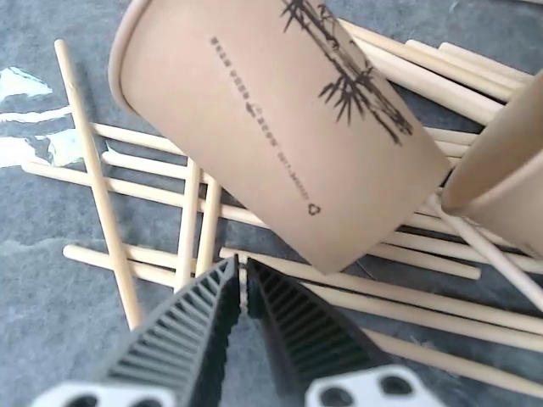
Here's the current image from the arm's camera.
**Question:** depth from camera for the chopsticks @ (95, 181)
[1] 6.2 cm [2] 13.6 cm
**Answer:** 2

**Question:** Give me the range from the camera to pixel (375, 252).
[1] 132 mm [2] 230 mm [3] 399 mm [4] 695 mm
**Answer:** 1

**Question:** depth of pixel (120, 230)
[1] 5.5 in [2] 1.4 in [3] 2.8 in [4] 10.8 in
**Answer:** 1

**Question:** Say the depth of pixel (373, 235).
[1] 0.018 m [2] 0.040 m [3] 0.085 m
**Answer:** 3

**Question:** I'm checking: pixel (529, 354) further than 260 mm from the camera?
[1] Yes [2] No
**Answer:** 2

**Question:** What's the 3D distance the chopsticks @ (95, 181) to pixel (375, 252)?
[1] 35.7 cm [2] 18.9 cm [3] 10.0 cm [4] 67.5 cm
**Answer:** 3

